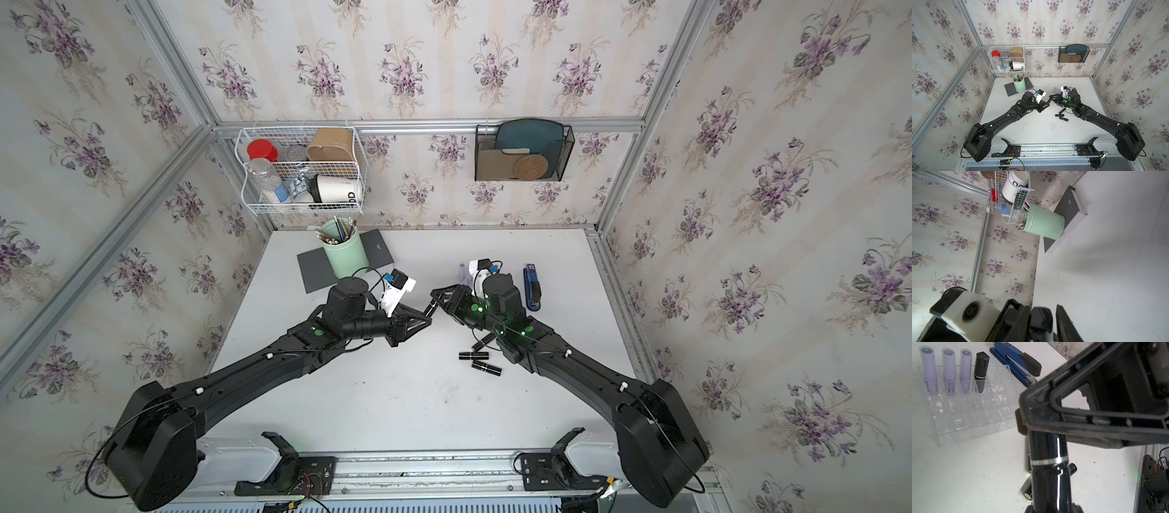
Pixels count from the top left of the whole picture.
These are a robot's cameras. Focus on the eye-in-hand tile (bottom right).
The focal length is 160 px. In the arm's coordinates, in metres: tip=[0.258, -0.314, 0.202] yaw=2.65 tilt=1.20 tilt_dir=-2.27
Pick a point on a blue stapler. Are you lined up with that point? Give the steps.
Blue stapler: pixel (1014, 361)
Going straight down, the gripper lands at: (1055, 512)
Offset right in the image ≈ -0.033 m
Offset up in the image ≈ 0.361 m
Image right, in the arm's axes = (cos(yaw), sin(yaw)) = (cos(2.65), sin(2.65)) = (-0.882, 0.472)
Image up, in the arm's axes = (-sin(yaw), cos(yaw)) = (-0.472, -0.882)
Move = offset right × image right + offset up × image up = -0.033 × (-0.882, 0.472) + 0.361 × (-0.472, -0.882) = (-0.141, -0.334) m
Goal = tip + move = (0.258, -0.314) + (-0.141, -0.334) = (0.117, -0.648) m
Length of the move = √((-0.141)² + (-0.334)²) = 0.363 m
Lined up (within 0.02 m)? 0.363 ≥ 0.02, so no
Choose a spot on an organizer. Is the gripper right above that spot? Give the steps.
Organizer: pixel (967, 429)
Going straight down, the gripper lands at: (1055, 512)
Offset right in the image ≈ -0.080 m
Offset up in the image ≈ 0.156 m
Image right, in the arm's axes = (cos(yaw), sin(yaw)) = (cos(2.65), sin(2.65)) = (-0.882, 0.472)
Image up, in the arm's axes = (-sin(yaw), cos(yaw)) = (-0.472, -0.882)
Move = offset right × image right + offset up × image up = -0.080 × (-0.882, 0.472) + 0.156 × (-0.472, -0.882) = (-0.003, -0.175) m
Goal = tip + move = (0.258, -0.314) + (-0.003, -0.175) = (0.255, -0.489) m
Length of the move = √((-0.003)² + (-0.175)²) = 0.175 m
Lined up (within 0.02 m)? 0.175 ≥ 0.02, so no
